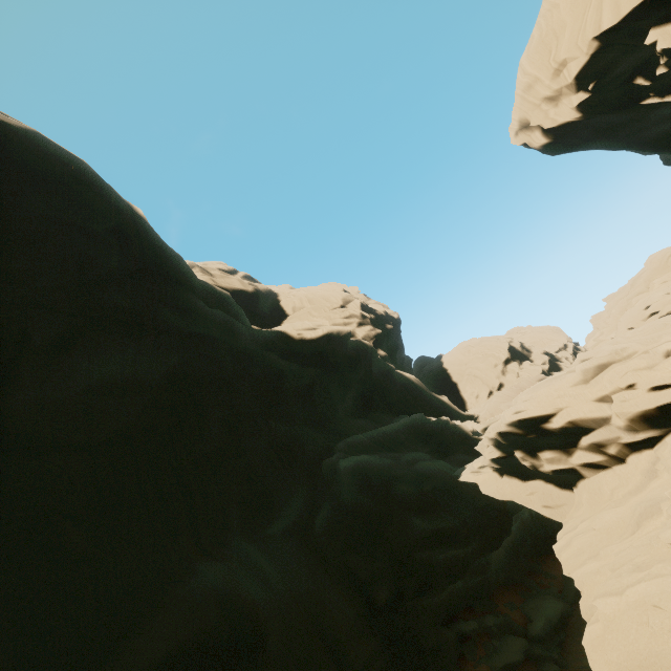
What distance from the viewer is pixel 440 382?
173ft

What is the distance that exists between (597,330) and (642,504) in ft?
74.1

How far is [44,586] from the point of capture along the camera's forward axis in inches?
379

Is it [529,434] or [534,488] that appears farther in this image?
[534,488]

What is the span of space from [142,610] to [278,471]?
900 centimetres

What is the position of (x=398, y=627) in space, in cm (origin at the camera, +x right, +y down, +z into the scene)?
(287, 1322, 1519)

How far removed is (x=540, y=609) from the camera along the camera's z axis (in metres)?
18.1

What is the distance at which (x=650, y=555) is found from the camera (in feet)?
17.8

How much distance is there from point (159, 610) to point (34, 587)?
11.5 ft

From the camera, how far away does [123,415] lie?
53.3 feet

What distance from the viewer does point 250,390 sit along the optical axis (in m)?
23.4

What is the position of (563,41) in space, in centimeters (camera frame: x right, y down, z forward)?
(1302, -1679, 1916)

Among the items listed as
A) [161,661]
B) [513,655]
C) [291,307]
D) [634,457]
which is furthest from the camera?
[291,307]

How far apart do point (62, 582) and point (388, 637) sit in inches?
517

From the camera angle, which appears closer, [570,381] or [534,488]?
[570,381]

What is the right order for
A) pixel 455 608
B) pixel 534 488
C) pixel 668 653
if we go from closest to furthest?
pixel 668 653, pixel 534 488, pixel 455 608

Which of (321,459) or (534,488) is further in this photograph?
(321,459)

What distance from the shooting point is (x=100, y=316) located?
53.3 feet

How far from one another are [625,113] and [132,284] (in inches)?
1158

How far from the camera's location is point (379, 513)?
55.6 feet

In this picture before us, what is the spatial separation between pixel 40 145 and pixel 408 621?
30.8 metres

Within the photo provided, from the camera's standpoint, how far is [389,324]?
5647 centimetres

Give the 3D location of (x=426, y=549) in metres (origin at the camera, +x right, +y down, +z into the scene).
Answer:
(4.09, 9.67, 15.13)
